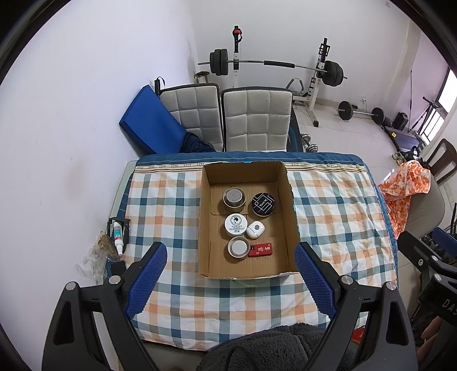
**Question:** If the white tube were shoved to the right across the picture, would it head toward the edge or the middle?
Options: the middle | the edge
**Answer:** the middle

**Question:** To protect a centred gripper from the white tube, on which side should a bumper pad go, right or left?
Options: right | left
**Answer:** left

